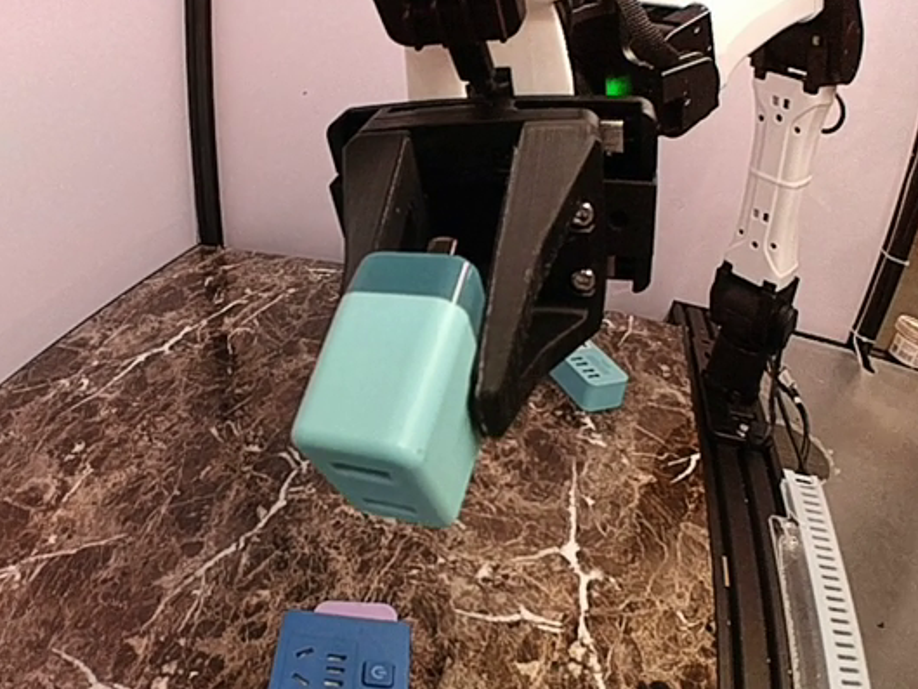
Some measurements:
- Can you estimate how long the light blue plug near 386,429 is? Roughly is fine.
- About 54 mm.
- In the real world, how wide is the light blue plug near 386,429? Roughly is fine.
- About 29 mm.
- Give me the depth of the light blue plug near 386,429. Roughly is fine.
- About 99 mm.
